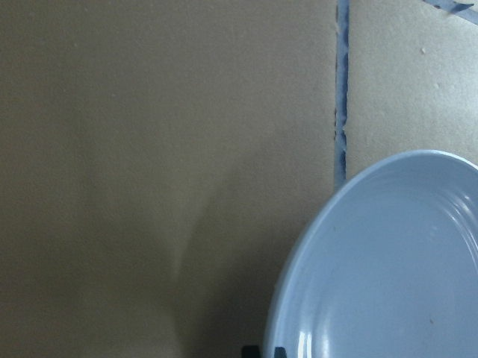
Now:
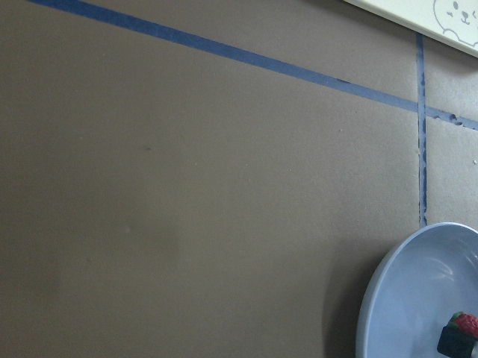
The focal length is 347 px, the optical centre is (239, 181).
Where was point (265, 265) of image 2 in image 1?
[25, 231]
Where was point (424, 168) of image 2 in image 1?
[345, 55]
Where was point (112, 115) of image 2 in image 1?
out of view
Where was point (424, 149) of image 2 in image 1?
[346, 25]
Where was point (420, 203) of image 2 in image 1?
[337, 111]
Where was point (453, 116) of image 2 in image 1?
out of view
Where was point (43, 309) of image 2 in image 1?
out of view
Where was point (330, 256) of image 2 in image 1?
[172, 203]
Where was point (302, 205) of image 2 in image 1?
[107, 114]
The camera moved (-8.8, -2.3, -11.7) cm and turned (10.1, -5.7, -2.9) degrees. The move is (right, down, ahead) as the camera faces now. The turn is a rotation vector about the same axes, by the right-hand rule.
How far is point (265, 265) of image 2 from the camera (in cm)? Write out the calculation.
Match in image 1: (25, 231)
Lens distortion: small
With the camera's turn undone = (25, 231) rotated by (-10.1, 5.7, 2.9) degrees = (59, 281)
Parallax in x = 59 - 265 = -206 px
Pixels from centre = 59 - 239 = -180 px
Depth = (focal length · move right - pixels from centre · move ahead) / parallax = (347 · (-8.8) - (-180) · (-11.7)) / (-206) = (-3053.6 - 2106) / (-206) = -5159.6 / (-206) = 25.0 cm
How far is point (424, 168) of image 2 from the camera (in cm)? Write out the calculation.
Match in image 1: (345, 55)
Lens distortion: small
With the camera's turn undone = (345, 55) rotated by (-10.1, 5.7, 2.9) degrees = (383, 124)
Parallax in y = 124 - 168 = -44 px
Pixels from centre = 124 - 181 = -57 px
Depth = (focal length · move down - pixels from centre · move ahead) / parallax = (347 · (-2.3) - (-57) · (-11.7)) / (-44) = (-798.1 - 666.9) / (-44) = -1465 / (-44) = 33.3 cm
